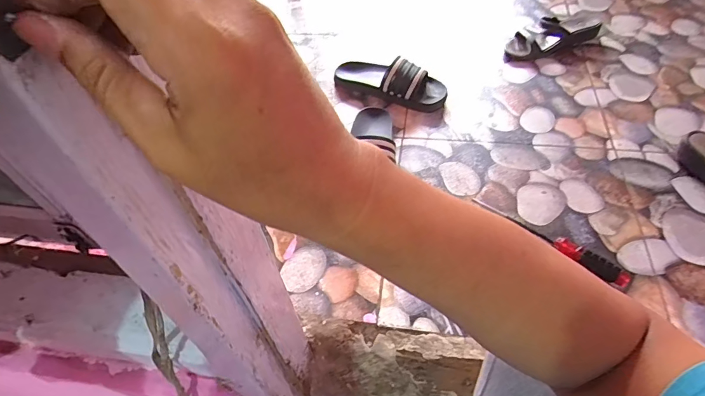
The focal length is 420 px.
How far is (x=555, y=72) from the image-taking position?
3.031 feet

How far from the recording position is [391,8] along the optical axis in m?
1.248

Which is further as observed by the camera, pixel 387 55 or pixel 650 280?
pixel 387 55

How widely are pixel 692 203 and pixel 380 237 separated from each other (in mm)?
748

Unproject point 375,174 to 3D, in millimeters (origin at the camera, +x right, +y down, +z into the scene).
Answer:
(11, -11, 197)

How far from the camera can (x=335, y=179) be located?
0.180 meters

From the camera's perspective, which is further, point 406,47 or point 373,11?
point 373,11

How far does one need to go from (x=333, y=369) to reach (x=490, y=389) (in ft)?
0.790

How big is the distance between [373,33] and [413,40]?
0.106 m

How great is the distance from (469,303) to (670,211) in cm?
62.2

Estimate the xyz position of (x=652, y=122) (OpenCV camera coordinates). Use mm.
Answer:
(586, -148, 803)

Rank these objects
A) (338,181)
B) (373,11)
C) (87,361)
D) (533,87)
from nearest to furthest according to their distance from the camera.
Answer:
1. (338,181)
2. (87,361)
3. (533,87)
4. (373,11)

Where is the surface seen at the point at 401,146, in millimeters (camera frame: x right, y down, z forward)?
(99, -103, 835)

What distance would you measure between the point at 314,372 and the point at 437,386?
0.575ft

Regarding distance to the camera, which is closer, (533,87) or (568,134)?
(568,134)

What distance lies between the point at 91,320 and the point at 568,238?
2.113 feet

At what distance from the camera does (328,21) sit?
4.090ft

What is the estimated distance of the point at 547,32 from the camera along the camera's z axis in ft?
3.266

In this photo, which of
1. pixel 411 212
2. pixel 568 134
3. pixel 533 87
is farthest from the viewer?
pixel 533 87

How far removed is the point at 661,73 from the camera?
917mm

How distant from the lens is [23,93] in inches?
6.49

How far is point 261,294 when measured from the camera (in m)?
0.388

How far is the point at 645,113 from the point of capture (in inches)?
32.70
